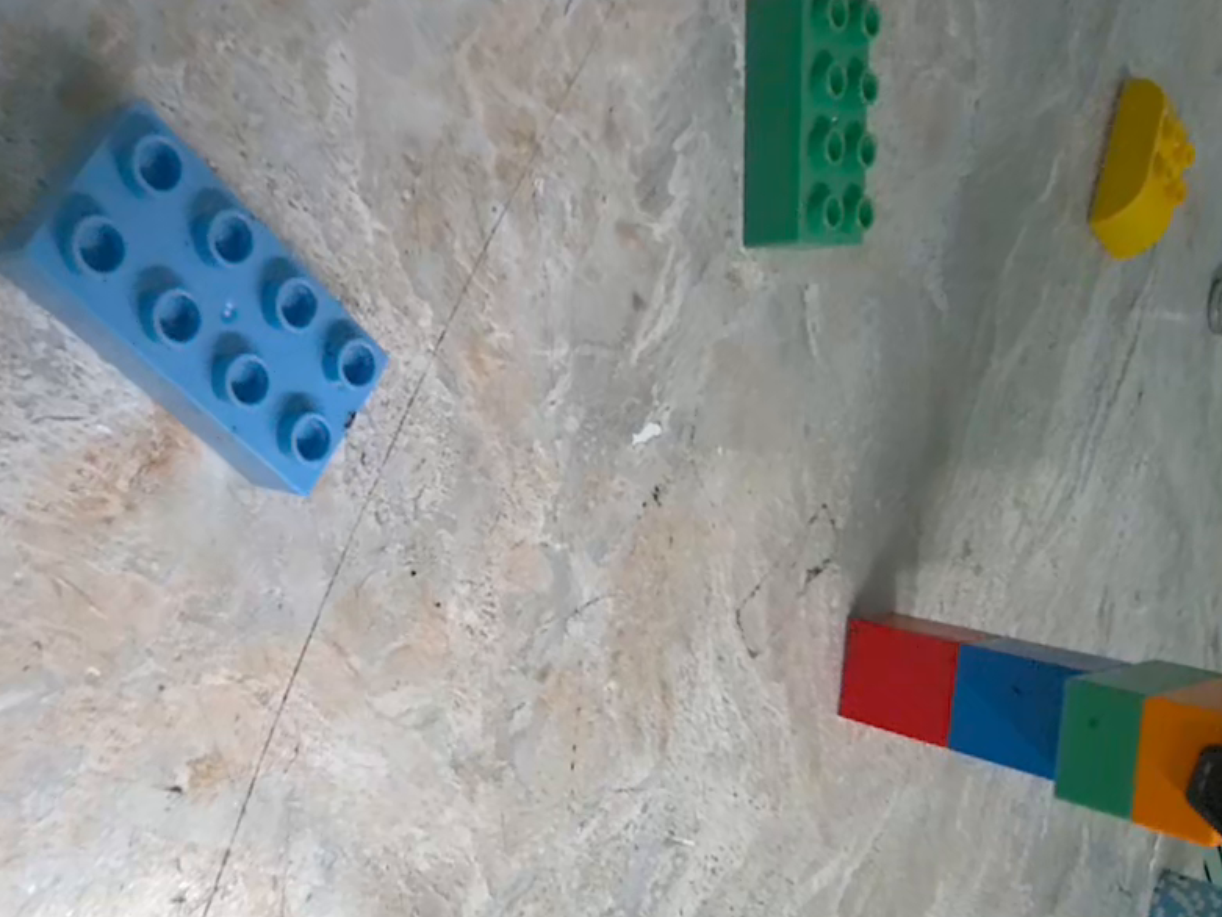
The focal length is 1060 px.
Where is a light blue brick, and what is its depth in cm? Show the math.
Pixel: (138, 252)
Edges: (63, 179), (347, 424)
Size in the image = √((347 - 63)² + (424 - 179)²) = 375 px
Physical size ≈ 6.3 cm
Depth = focal length · physical size / size in the image = 1060 · 6.3 / 375 = 17.8 cm
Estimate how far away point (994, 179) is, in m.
0.393
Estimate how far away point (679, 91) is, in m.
0.280
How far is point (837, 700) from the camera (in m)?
0.360
